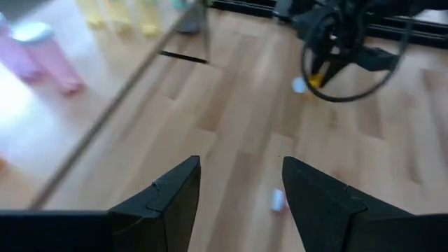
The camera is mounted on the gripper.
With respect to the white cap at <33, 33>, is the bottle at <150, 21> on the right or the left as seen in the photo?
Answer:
right
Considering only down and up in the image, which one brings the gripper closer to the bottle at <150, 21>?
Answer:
up
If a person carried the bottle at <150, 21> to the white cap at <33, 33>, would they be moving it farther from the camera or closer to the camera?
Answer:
closer
